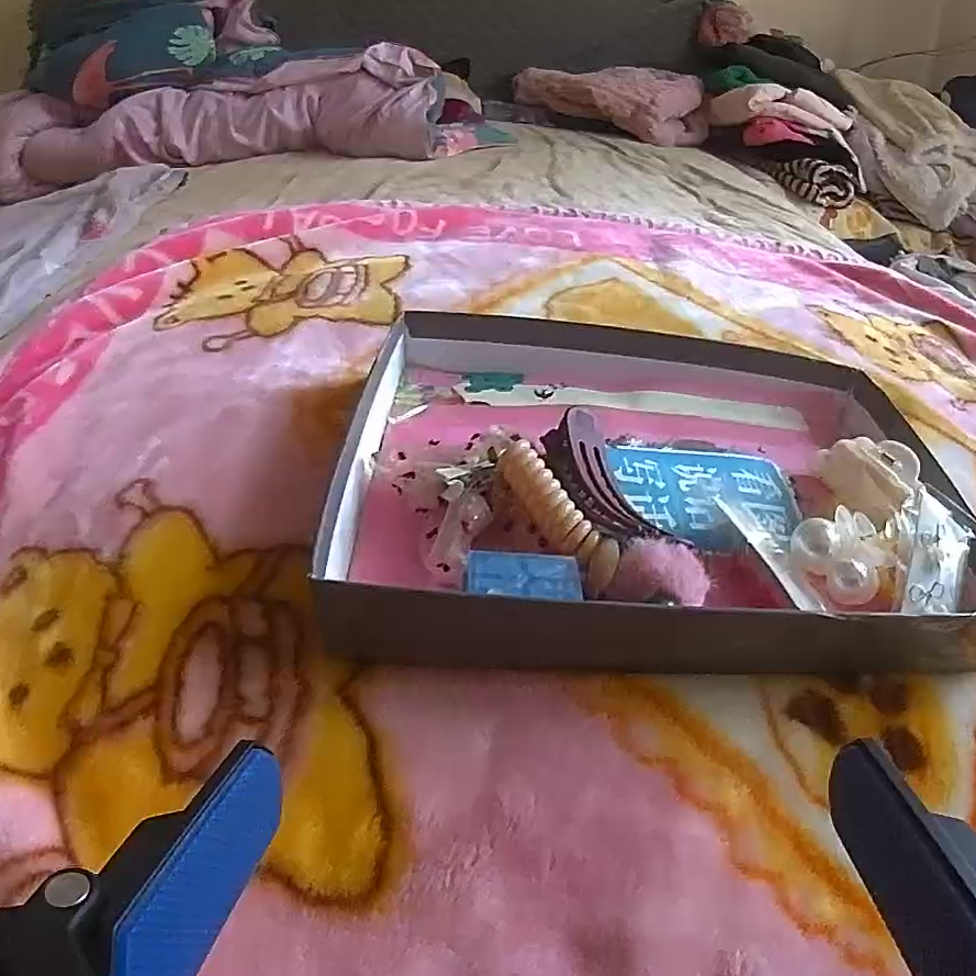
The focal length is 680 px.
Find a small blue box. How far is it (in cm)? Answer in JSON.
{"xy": [494, 571], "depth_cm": 24.7}
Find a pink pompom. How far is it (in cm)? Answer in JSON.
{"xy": [659, 571], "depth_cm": 24.4}
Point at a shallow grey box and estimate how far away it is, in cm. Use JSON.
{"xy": [366, 620], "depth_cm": 22.6}
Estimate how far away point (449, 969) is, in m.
0.168
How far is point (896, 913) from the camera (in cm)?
8.1
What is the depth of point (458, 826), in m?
0.201
